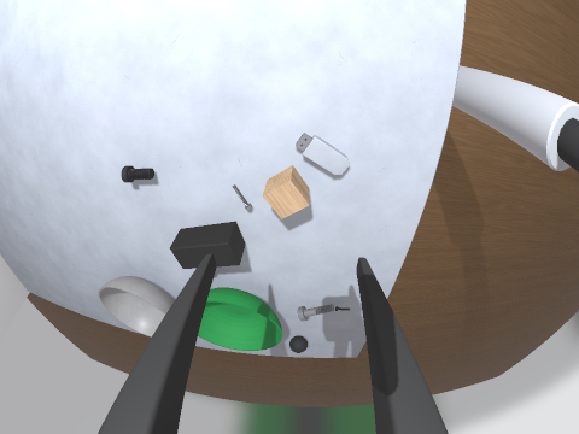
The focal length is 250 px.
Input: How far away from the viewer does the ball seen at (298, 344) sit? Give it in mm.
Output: 405 millimetres
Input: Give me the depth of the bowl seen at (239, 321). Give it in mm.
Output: 396 millimetres
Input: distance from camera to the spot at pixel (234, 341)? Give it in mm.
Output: 387 millimetres
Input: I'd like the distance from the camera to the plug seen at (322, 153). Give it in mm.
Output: 213 millimetres
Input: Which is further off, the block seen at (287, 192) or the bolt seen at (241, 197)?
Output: the bolt
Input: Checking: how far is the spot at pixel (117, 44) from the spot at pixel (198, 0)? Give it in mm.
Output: 90 millimetres
